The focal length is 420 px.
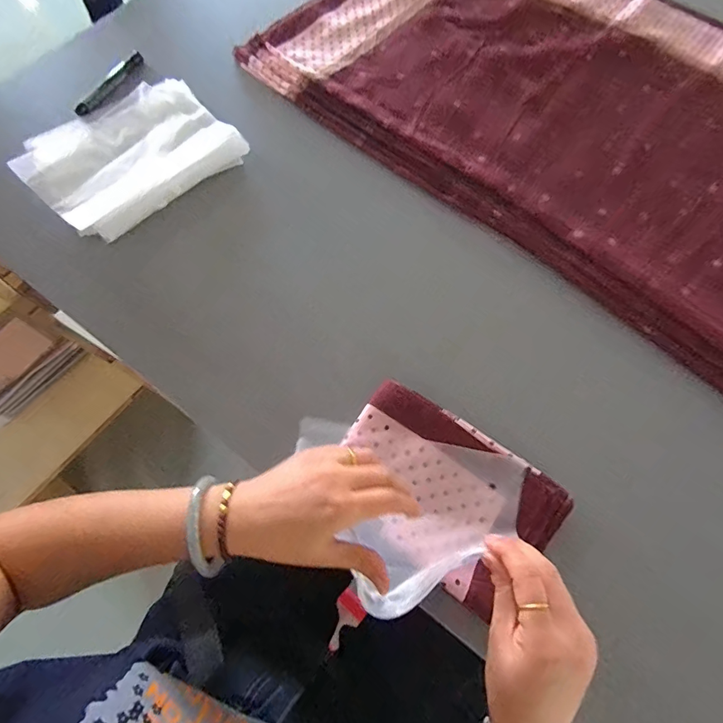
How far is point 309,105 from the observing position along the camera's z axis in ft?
2.016

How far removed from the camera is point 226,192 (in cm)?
62.8

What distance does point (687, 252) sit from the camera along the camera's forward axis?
1.804 ft

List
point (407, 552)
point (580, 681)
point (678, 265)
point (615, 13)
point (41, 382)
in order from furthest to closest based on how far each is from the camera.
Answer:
1. point (41, 382)
2. point (615, 13)
3. point (678, 265)
4. point (407, 552)
5. point (580, 681)

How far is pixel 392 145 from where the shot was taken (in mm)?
600

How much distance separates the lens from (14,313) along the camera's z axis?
3.216ft

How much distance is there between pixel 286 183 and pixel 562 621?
2.018ft

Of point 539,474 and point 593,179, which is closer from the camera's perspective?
point 539,474

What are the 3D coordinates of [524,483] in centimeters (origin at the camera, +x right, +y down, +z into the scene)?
(16.6, 12.5, 44.8)

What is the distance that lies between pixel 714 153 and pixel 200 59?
114.5 cm

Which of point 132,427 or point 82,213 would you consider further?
point 132,427

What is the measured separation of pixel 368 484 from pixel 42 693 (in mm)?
226

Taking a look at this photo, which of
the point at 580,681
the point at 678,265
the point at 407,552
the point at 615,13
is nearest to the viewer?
the point at 580,681

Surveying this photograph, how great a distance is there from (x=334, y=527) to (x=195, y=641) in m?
0.224

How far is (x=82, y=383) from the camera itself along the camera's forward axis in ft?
2.979

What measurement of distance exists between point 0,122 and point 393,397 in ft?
2.820

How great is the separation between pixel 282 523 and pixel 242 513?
1.24 inches

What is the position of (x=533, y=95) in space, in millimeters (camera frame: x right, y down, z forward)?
(262, -408, 630)

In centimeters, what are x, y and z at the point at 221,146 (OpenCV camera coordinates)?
(-20.8, -31.8, 59.8)

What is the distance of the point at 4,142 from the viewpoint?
726 mm

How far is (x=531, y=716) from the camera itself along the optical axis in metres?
0.298

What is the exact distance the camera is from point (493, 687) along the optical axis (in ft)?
1.036

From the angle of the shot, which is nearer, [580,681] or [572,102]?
[580,681]
